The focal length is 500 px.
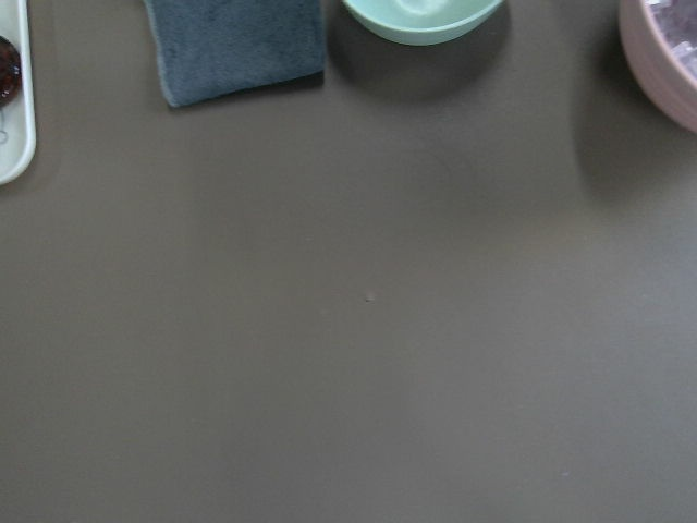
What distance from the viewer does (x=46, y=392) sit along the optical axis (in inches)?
15.28

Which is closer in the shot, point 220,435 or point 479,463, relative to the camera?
point 479,463

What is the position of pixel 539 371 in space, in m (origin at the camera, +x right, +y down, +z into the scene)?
(0.131, 0.077, 0.347)

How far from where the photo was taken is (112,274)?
1.279 ft

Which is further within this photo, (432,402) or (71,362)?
(71,362)

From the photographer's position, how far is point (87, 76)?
0.407 m

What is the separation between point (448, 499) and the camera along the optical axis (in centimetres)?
34.8

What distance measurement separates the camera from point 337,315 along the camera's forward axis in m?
0.368

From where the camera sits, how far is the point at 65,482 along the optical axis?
0.380 m

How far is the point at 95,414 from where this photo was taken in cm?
38.2

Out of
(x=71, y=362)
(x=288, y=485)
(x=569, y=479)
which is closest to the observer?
(x=569, y=479)

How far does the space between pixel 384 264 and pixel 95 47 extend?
11.60 inches

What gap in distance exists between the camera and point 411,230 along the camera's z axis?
366 mm

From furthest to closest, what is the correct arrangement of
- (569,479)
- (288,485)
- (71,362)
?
1. (71,362)
2. (288,485)
3. (569,479)

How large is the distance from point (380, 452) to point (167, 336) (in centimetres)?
18.0

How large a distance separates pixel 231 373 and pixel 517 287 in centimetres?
21.7

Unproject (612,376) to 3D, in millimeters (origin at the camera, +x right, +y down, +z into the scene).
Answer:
(178, 79, 341)

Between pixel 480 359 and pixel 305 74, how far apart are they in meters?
0.243

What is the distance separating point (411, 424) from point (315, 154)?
209 millimetres

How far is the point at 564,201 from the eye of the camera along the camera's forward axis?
354 mm

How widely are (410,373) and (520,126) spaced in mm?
193

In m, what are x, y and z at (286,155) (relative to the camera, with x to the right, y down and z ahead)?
(-0.048, -0.079, 0.382)

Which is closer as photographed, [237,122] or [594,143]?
[594,143]
